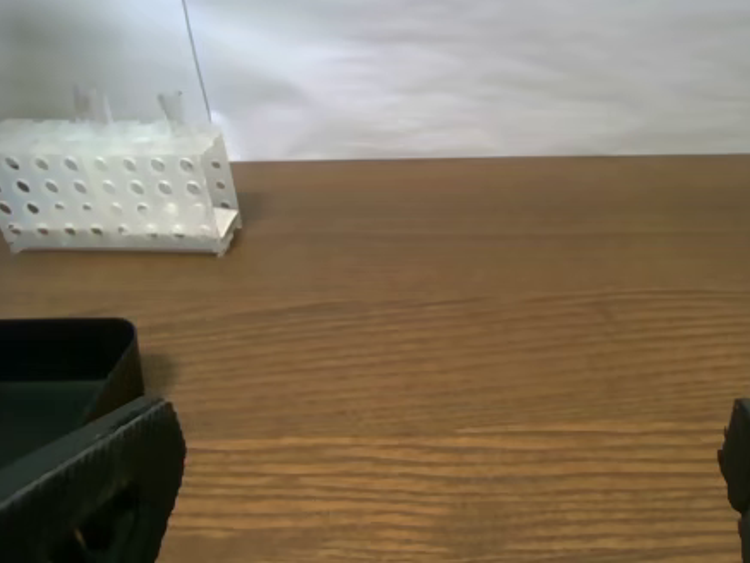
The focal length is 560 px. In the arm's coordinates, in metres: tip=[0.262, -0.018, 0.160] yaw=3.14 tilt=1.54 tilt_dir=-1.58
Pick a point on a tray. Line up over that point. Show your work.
Tray: at (7, 381)
Going straight down, the gripper lands: below the picture
Gap right in the picture: about -0.270 m
Gap up in the picture: about 0.180 m
Picture right, in the arm's axes = (cos(yaw), sin(yaw)) = (cos(3.14), sin(3.14)) = (-1.000, 0.002)
Picture up, in the arm's axes = (-sin(yaw), cos(yaw)) = (-0.002, -1.000)
Move = gap right * picture right + gap up * picture up = -0.270 * (-1.000, 0.002) + 0.180 * (-0.002, -1.000) = (0.270, -0.181) m
New position = tip + move = (0.262, -0.018) + (0.270, -0.181) = (0.532, -0.199) m
Distance to move = sqrt(0.270^2 + (-0.181)^2) = 0.325 m
Lined up before the move (within 0.02 m)? 0.325 >= 0.02, so no
